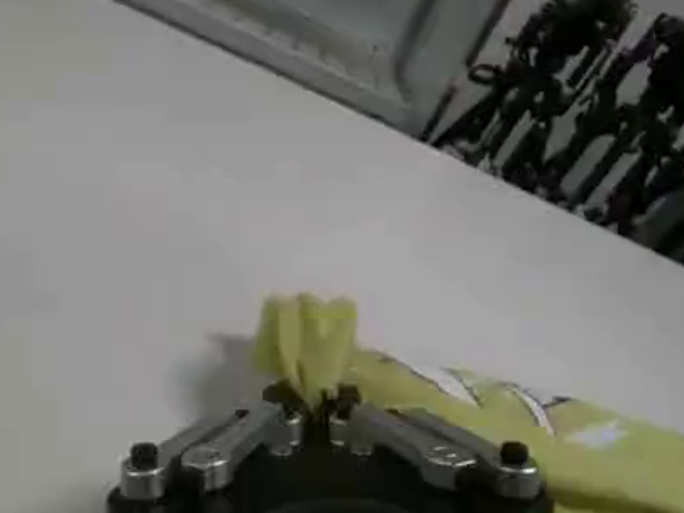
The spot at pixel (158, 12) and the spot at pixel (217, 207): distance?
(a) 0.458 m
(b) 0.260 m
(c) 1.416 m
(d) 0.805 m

(d) 0.805 m

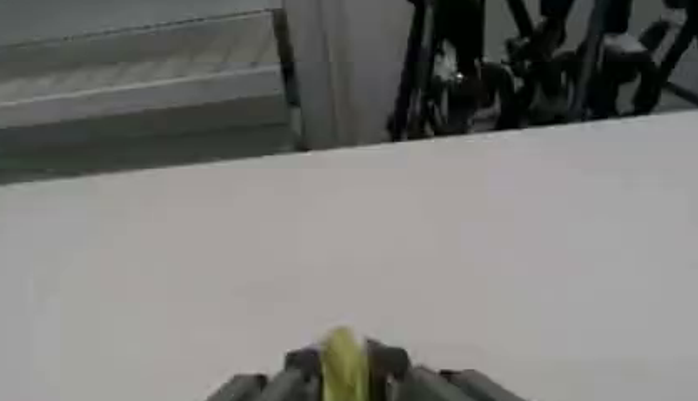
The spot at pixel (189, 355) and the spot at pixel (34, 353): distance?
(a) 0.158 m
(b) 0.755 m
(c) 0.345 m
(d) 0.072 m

(d) 0.072 m

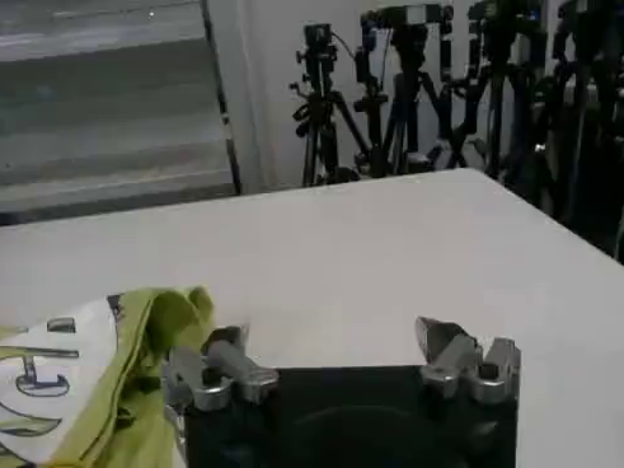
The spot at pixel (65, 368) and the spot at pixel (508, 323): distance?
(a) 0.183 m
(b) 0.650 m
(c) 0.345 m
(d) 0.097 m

(c) 0.345 m

